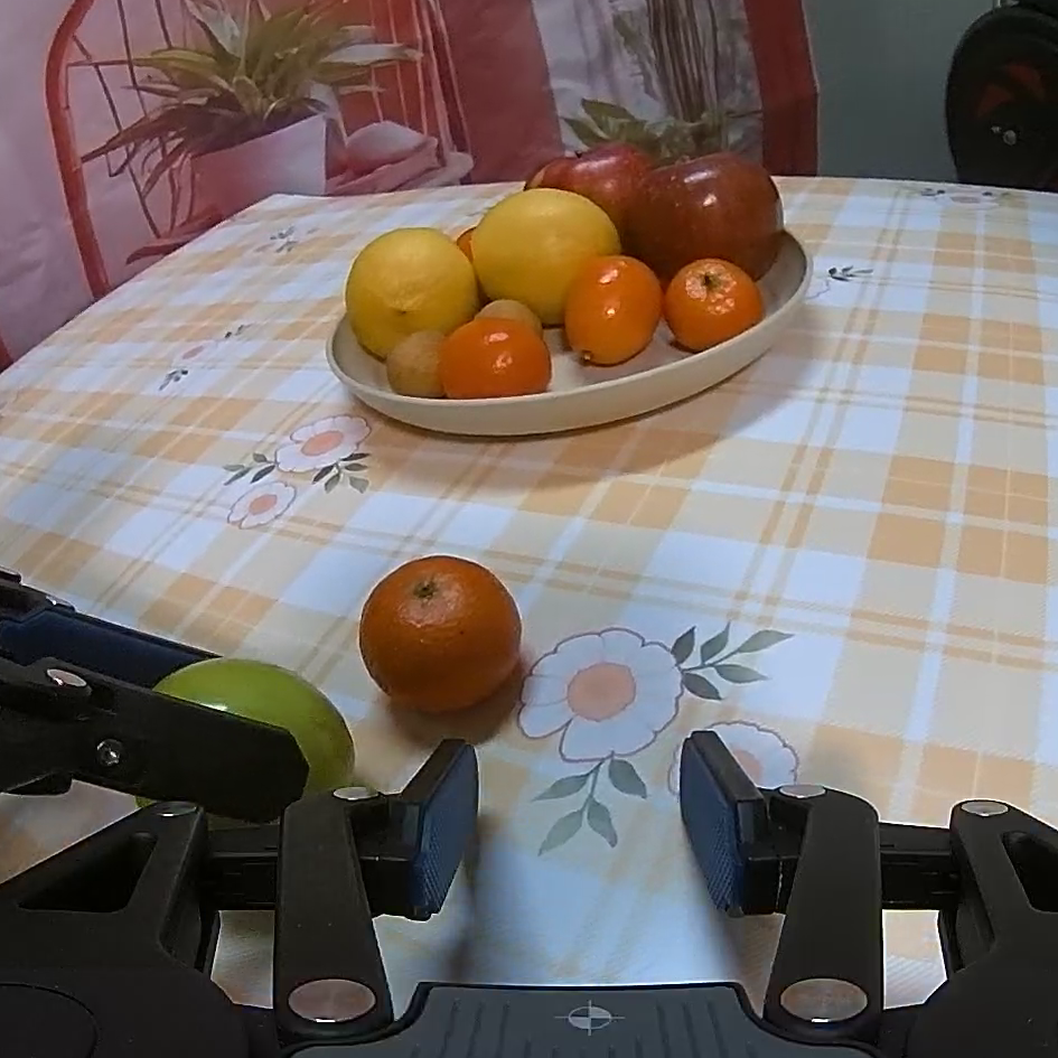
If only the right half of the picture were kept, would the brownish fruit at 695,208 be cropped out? no
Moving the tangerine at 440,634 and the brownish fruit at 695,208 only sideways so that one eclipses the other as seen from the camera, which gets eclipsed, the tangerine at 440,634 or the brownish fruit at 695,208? the brownish fruit
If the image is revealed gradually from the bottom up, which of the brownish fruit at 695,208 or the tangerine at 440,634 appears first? the tangerine
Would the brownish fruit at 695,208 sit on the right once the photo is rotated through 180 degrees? no
